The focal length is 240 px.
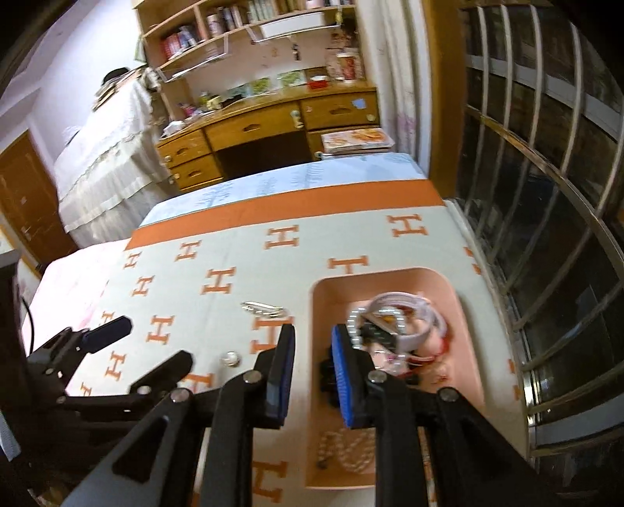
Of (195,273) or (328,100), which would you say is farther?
(328,100)

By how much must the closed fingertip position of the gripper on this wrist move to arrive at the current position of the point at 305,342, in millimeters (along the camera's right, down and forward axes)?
(-8, 37, 101)

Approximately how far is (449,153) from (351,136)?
378mm

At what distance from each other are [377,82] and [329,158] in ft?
1.450

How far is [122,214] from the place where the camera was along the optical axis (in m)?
1.216

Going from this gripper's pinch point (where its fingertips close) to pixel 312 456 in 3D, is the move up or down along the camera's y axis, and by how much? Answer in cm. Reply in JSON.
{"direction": "down", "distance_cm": 10.5}

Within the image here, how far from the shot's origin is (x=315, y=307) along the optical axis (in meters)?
0.208

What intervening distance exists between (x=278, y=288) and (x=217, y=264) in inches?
4.49

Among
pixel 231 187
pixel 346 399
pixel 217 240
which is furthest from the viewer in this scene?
pixel 231 187

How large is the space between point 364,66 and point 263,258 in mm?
1202

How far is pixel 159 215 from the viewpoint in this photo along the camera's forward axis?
0.496 m

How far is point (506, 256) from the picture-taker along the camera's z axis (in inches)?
20.55

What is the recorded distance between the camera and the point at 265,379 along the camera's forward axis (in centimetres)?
7.9

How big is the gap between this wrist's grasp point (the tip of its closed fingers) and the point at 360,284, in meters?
0.106

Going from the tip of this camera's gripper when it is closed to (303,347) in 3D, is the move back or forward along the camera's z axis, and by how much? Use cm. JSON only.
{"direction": "forward", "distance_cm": 9.9}

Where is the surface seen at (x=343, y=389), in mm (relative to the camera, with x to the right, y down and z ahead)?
(11, 45, 80)

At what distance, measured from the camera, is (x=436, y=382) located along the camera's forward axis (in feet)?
0.569

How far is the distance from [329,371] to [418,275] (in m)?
0.120

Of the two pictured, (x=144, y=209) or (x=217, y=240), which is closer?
(x=217, y=240)

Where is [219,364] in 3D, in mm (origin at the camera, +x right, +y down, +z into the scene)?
(-101, 103, 230)

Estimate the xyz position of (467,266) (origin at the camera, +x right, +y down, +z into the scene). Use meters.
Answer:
(0.184, -0.002, 0.241)

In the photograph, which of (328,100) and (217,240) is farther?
(328,100)

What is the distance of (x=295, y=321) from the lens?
0.248m

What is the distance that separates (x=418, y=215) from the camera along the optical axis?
0.310 m

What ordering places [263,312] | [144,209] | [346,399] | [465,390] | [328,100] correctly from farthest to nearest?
[144,209] → [328,100] → [263,312] → [465,390] → [346,399]

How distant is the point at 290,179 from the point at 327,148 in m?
0.399

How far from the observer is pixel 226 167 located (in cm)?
116.7
